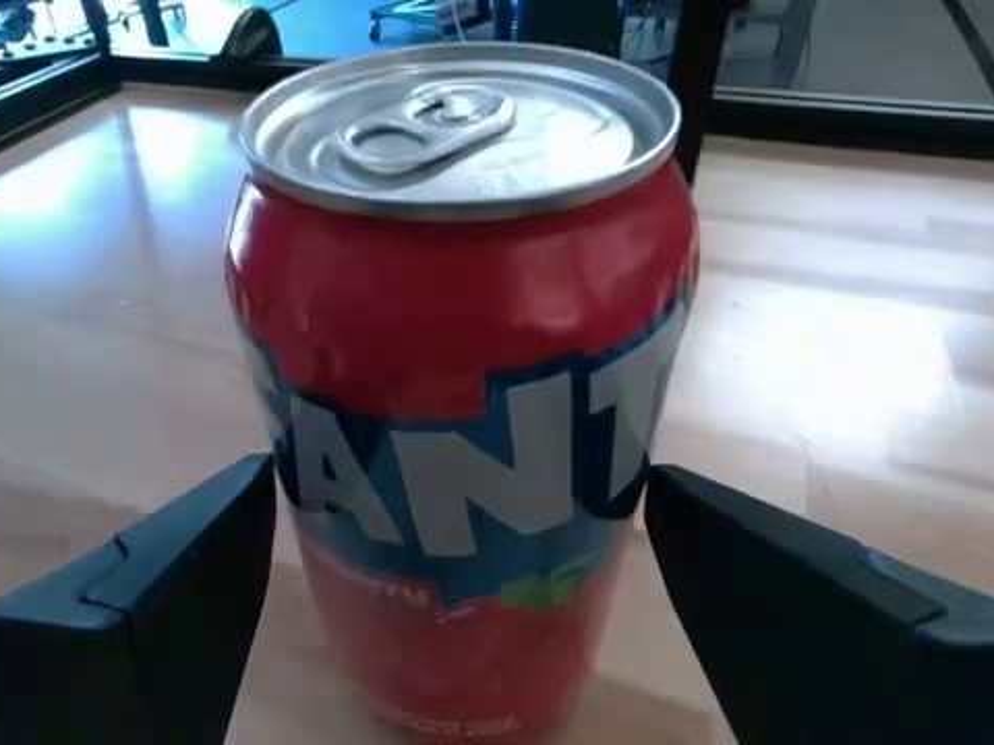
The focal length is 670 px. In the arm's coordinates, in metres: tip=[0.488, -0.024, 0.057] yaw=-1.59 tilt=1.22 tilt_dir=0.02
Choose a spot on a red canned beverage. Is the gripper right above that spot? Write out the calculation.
Red canned beverage: pixel (464, 241)
Where the gripper would land: (477, 487)
Gap right in the picture ~ 0.000 m
Gap up in the picture ~ -0.009 m, ignoring height (the point only appears above the landing spot because of the viewpoint)
Picture right, in the arm's axes = (cos(yaw), sin(yaw)) = (cos(-1.59), sin(-1.59)) = (-0.019, -1.000)
Picture up, in the arm's axes = (-sin(yaw), cos(yaw)) = (1.000, -0.019)
Move = gap right * picture right + gap up * picture up = 0.000 * (-0.019, -1.000) + (-0.009) * (1.000, -0.019) = (-0.009, 0.000) m
New position = tip + move = (0.488, -0.024) + (-0.009, 0.000) = (0.479, -0.024) m
Distance to move = sqrt((-0.009)**2 + 0.000**2) = 0.009 m
Lined up (within 0.02 m)? 0.009 < 0.02, so yes
